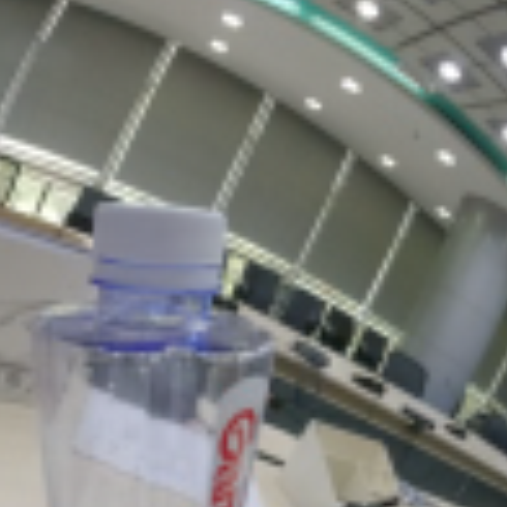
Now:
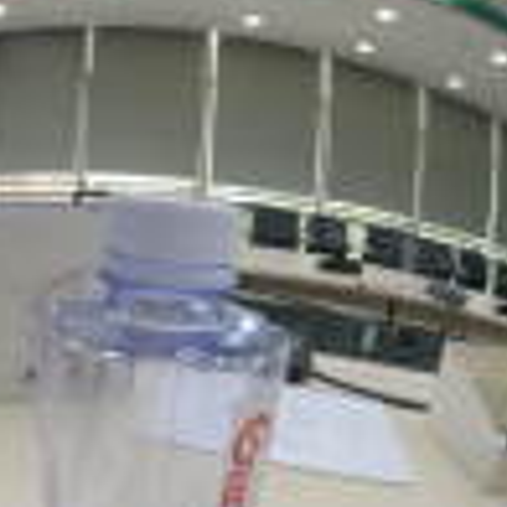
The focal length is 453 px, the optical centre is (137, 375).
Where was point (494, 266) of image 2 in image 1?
[361, 331]
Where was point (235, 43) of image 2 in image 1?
[189, 59]
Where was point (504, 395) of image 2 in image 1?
[348, 471]
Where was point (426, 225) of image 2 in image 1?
[306, 276]
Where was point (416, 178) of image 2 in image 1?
[312, 232]
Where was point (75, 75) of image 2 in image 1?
[28, 39]
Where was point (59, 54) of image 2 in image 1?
[22, 15]
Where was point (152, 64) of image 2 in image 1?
[104, 53]
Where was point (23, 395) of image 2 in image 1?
out of view
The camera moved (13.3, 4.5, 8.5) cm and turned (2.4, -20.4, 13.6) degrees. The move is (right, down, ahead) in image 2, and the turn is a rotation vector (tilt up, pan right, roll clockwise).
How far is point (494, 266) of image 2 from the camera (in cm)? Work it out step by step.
Same point in image 1: (361, 331)
Lens distortion: too large to triangulate
Estimated depth ≈ 438.8 cm
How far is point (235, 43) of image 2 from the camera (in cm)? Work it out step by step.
Same point in image 1: (189, 59)
Lens distortion: too large to triangulate
Estimated depth ≈ 399.4 cm
